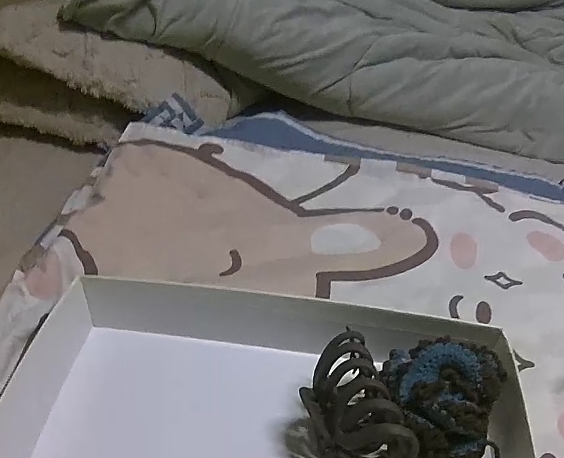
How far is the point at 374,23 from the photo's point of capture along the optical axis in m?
0.730

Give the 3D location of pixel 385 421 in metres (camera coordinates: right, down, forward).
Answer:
(0.055, 0.100, 0.248)

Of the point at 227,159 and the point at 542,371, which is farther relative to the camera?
the point at 227,159

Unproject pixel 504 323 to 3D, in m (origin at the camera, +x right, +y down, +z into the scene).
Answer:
(0.187, 0.073, 0.392)

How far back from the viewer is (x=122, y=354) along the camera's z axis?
13.90 inches

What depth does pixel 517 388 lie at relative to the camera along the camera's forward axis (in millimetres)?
285

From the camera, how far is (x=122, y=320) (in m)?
0.369

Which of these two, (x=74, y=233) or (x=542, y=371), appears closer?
(x=542, y=371)

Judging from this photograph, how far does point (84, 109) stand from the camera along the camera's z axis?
629 mm

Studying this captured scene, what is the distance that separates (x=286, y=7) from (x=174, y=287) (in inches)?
18.90

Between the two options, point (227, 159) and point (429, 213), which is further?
point (227, 159)

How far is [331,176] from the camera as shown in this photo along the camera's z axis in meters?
0.547

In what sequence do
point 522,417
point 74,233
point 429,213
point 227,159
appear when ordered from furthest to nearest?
point 227,159 → point 429,213 → point 74,233 → point 522,417

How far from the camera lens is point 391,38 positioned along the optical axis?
27.67 inches

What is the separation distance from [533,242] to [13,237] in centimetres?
54.0

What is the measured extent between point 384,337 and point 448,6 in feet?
2.622

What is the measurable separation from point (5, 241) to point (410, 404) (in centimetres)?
42.6

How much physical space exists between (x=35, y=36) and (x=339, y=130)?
439 millimetres

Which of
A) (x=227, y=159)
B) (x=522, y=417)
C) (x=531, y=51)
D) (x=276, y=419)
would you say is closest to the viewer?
(x=522, y=417)

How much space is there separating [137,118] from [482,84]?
48.3 centimetres

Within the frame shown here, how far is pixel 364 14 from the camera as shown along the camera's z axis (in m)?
0.749

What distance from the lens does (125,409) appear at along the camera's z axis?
31.2 centimetres

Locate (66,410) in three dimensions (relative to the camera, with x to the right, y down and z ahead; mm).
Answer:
(-150, 116, 309)
